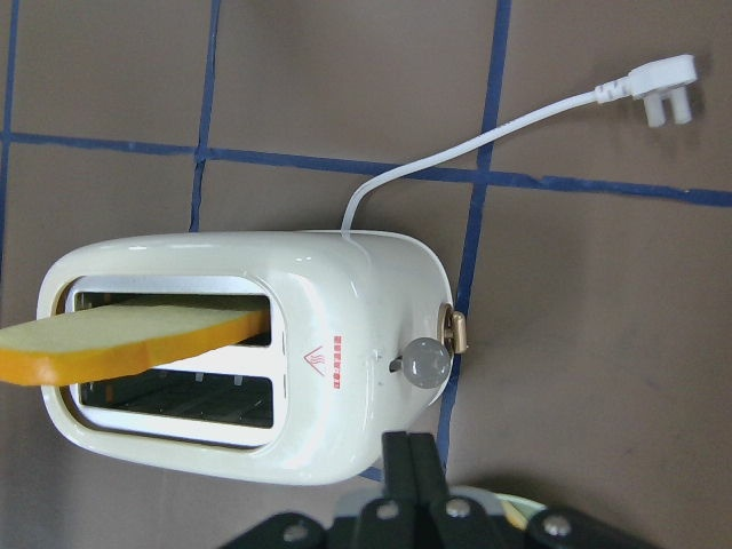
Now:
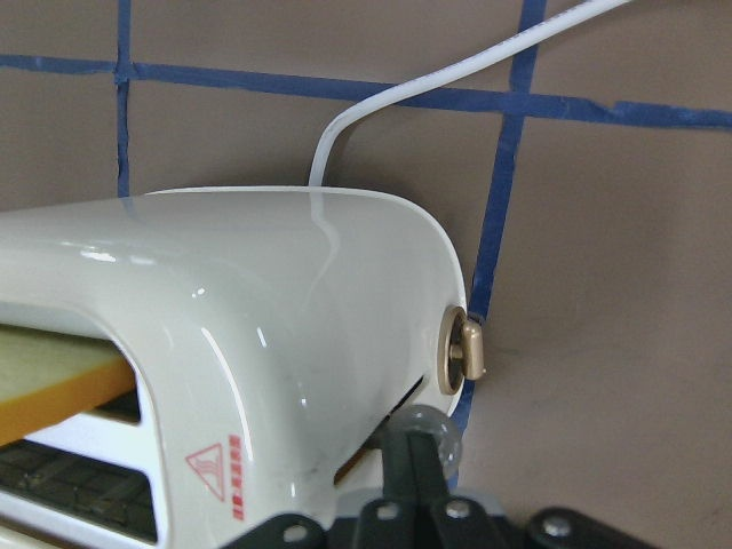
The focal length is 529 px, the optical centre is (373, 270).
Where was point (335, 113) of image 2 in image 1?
[360, 182]
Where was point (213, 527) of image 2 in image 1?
[318, 398]
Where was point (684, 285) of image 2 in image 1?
[593, 290]
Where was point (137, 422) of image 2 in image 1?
[267, 344]
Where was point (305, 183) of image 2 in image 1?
[339, 228]
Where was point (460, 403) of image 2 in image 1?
[449, 384]
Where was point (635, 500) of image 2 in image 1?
[574, 447]
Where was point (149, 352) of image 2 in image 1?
[286, 295]
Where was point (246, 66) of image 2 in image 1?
[296, 151]
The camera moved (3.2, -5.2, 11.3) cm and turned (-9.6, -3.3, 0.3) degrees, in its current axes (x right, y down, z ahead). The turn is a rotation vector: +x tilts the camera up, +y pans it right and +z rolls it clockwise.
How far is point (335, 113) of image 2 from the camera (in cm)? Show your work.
Match in image 1: (360, 182)
Lens distortion: small
Corrected for the turn = (360, 182) rotated by (9.6, 3.3, -0.3) degrees = (390, 87)
Disparity in x = 390 - 335 = 55 px
Pixels from centre = 390 - 373 = 17 px
Depth = (focal length · move right - pixels from centre · move ahead) / disparity = (529 · 3.2 - 17 · 11.3) / 55 = (1692.8 - 192.1) / 55 = 1500.7 / 55 = 27.3 cm
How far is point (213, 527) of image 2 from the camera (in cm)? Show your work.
Match in image 1: (318, 398)
Lens distortion: small
Corrected for the turn = (318, 398) rotated by (9.6, 3.3, -0.3) degrees = (350, 307)
Disparity in y = 307 - 527 = -220 px
Pixels from centre = 307 - 270 = 37 px
Depth = (focal length · move down - pixels from centre · move ahead) / disparity = (529 · (-5.2) - 37 · 11.3) / (-220) = (-2750.8 - 418.1) / (-220) = -3168.9 / (-220) = 14.4 cm
